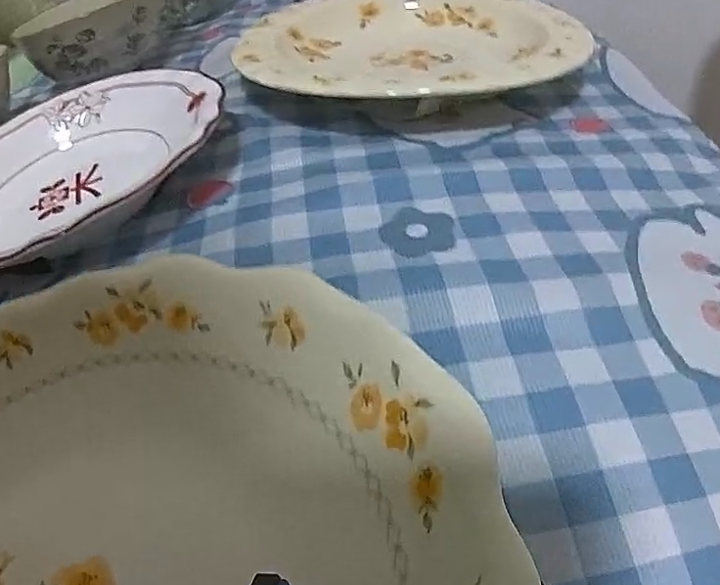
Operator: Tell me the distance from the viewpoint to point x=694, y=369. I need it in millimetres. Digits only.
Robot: 173
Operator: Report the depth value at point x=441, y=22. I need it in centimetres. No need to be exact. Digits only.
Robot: 39
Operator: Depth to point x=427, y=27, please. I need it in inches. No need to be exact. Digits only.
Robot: 15
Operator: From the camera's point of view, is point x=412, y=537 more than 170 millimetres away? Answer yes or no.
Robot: no
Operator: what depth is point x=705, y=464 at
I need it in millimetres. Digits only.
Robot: 148
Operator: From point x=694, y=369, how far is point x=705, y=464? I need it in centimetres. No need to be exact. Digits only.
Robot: 4
